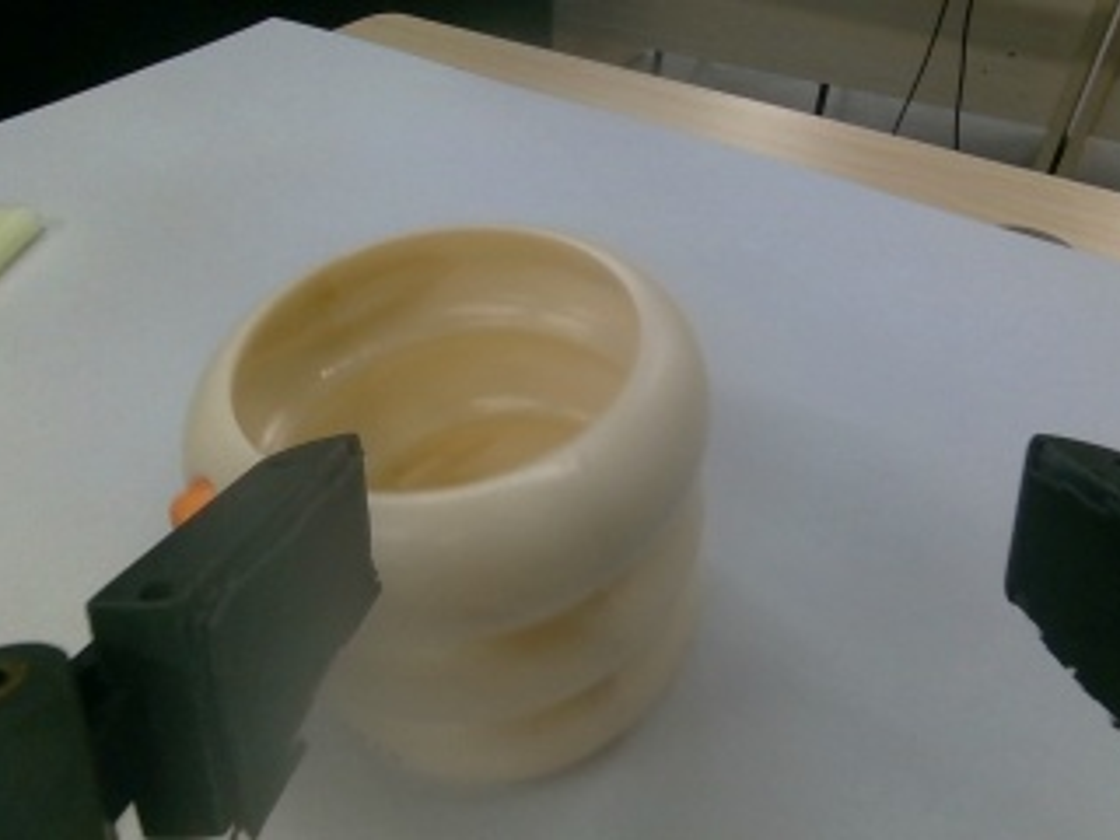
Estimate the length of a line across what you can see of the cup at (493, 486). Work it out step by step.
Real span ≈ 12.3 cm
Edge pixels: (345, 257), (641, 715)
Apparent span = sqrt((641 - 345)^2 + (715 - 257)^2) = 545 px
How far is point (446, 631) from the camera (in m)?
0.128
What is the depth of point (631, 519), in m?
0.129
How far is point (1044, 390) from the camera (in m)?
0.267
